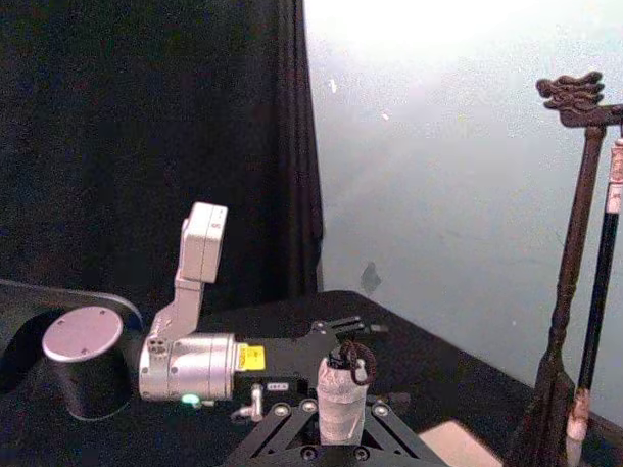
How far away does point (438, 270) sit from the point where this was shot (centimetres)? Tell me briefly.
=> About 66.9 cm from the camera.
i need the depth for point (523, 21)
Answer in centimetres. Answer in a sentence.
=> The camera is 48.9 cm from point (523, 21).
If you stretched a string from point (408, 132) straight to point (440, 430), how long would it be (centimetres)? Answer in a sentence.
=> It's about 46.4 cm.
closest to cam between point (415, 31) and point (380, 237)? Answer in a sentence.
=> Point (415, 31) sits closer.
